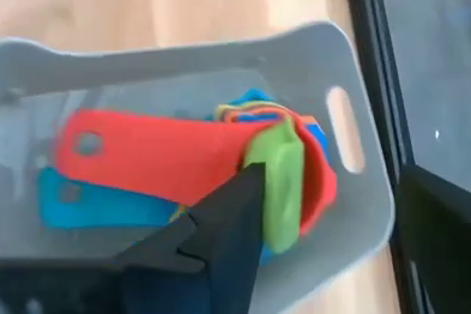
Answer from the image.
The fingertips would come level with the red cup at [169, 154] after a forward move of 58 mm.
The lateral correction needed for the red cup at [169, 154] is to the left.
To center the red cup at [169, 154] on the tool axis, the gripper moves 66 mm to the left and 23 mm down.
